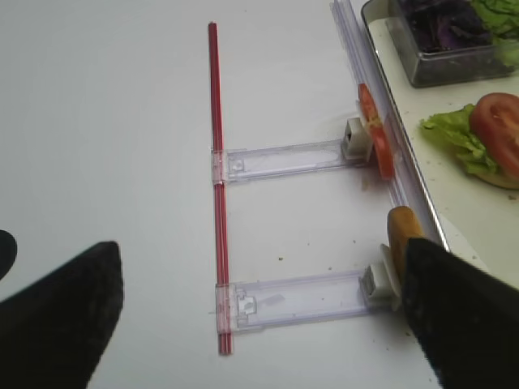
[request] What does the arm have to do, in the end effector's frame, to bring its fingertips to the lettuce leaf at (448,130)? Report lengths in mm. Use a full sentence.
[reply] In the end effector's own frame, reaching the lettuce leaf at (448,130) takes a move of 178mm to the right, 28mm down and 262mm forward.
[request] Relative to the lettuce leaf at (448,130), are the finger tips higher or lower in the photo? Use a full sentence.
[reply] In the photo, the finger tips appear lower than the lettuce leaf at (448,130).
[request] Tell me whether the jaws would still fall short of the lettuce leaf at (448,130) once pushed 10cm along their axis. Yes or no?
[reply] yes
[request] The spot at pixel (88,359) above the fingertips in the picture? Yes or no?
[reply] No.
